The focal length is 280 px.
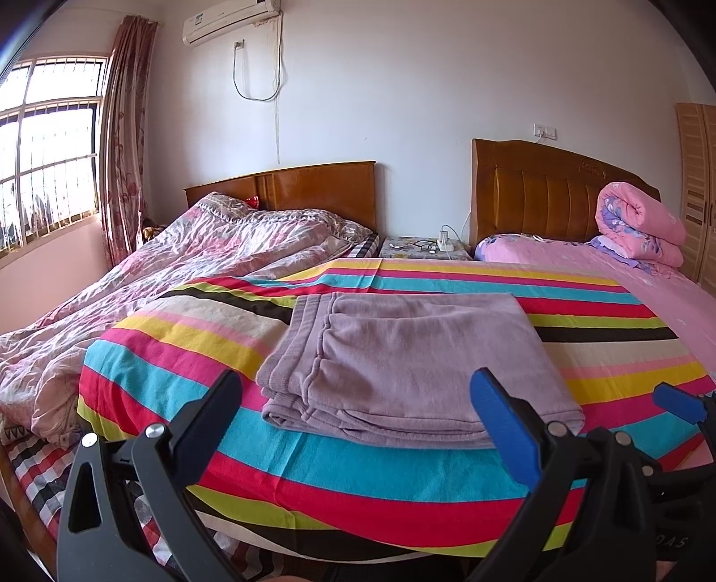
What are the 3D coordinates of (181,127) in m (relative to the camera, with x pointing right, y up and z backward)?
(-1.474, 1.402, -1.647)

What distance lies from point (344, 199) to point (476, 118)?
1.034m

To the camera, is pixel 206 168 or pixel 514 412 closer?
pixel 514 412

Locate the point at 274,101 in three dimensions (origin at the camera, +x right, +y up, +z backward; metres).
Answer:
(-0.576, 1.339, -1.516)

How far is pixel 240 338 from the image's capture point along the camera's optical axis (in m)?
0.383

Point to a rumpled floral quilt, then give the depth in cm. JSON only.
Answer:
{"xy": [179, 260], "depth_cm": 133.5}

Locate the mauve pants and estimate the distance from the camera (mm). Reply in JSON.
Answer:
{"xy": [403, 363], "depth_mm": 268}

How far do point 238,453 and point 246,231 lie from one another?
4.908ft

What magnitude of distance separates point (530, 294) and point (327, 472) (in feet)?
1.650

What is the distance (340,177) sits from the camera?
1.650 metres

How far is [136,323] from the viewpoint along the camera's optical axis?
1.310ft

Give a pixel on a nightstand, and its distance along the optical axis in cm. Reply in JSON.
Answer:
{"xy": [425, 249], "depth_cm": 150.5}

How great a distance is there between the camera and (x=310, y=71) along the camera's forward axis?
1391 mm

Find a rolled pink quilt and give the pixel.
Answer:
(640, 228)

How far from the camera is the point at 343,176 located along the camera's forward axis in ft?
5.394

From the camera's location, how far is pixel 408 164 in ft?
5.220

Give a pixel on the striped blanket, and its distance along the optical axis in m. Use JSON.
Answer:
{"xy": [358, 475], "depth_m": 0.206}

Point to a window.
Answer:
[45,157]

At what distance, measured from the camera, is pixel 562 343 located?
33.8 cm

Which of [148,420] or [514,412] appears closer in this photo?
[514,412]

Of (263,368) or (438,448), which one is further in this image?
(263,368)

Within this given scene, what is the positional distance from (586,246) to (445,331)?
162.5 cm

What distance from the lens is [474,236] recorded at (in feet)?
5.178
